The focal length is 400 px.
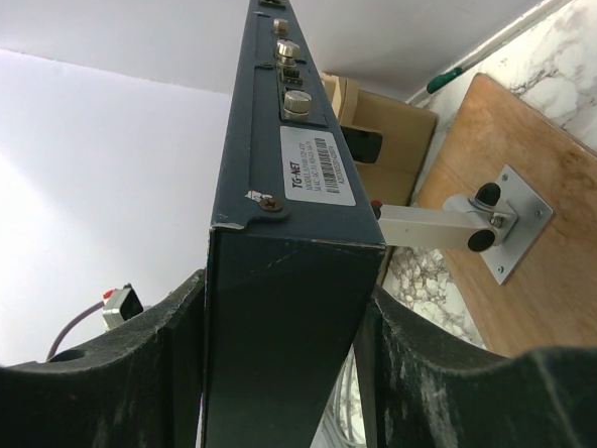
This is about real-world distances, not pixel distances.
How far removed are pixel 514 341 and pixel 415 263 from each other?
0.276 metres

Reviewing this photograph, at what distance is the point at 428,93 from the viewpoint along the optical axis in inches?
28.28

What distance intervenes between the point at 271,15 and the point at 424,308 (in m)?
0.473

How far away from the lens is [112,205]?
0.932m

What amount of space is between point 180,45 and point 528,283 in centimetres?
71.8

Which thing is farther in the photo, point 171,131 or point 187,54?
point 171,131

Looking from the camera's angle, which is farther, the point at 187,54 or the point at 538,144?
the point at 187,54

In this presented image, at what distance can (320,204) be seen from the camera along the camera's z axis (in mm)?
107

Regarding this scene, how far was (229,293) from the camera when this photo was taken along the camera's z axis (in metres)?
0.099

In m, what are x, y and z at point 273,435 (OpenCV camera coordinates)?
(-0.009, 0.079, 0.147)

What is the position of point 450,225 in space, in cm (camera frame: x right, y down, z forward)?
(14.6, 0.2, 37.9)

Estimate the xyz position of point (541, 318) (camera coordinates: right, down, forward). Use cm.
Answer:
(22.9, 8.9, 36.6)

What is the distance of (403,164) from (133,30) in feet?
1.812

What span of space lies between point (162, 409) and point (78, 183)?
966mm

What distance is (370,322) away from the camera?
0.367ft

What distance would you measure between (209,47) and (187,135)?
0.265 meters

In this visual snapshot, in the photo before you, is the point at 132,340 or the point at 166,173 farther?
the point at 166,173

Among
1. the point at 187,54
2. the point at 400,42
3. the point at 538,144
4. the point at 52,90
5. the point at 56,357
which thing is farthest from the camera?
the point at 52,90

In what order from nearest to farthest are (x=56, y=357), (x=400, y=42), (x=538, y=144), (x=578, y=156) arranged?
(x=56, y=357) → (x=578, y=156) → (x=538, y=144) → (x=400, y=42)

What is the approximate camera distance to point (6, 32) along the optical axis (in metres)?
0.822

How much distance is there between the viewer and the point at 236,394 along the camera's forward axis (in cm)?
12.7

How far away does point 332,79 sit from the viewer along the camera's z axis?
0.650 m

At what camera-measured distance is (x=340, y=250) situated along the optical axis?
0.313 ft
